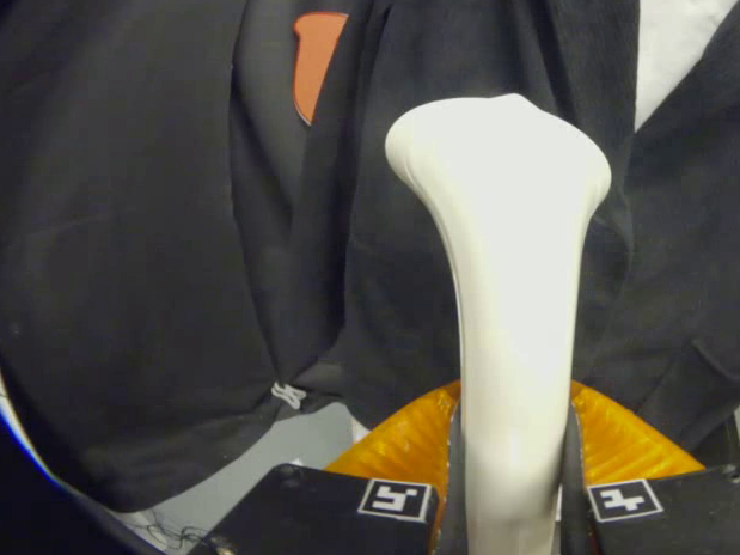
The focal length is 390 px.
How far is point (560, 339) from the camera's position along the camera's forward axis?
10.8 centimetres

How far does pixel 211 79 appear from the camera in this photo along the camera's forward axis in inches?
29.06

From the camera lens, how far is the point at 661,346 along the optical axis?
20.5 cm

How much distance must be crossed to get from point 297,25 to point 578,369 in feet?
2.903

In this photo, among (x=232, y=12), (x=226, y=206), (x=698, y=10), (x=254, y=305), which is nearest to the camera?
(x=698, y=10)

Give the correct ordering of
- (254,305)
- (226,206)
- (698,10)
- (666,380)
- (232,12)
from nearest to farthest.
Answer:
(698,10) → (666,380) → (232,12) → (226,206) → (254,305)

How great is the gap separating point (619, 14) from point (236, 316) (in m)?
1.196

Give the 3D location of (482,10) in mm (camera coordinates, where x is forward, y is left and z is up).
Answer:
(166, -47, 171)

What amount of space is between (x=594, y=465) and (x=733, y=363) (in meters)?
0.218

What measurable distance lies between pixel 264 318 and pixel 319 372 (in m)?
0.369

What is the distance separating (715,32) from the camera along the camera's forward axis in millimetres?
102

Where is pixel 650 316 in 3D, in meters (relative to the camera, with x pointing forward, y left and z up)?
(0.200, -0.173, -0.033)

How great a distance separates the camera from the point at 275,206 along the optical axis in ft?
3.110

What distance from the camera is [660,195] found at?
16.6 centimetres

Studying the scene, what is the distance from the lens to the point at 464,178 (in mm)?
118

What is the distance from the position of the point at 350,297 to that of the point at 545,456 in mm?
223

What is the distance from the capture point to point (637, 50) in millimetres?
134

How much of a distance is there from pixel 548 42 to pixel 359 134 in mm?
140

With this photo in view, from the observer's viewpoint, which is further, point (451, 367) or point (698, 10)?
point (451, 367)

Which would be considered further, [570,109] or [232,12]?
[232,12]

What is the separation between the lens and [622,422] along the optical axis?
0.095 metres

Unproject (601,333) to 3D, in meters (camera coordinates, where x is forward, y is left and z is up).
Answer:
(0.220, -0.146, -0.045)
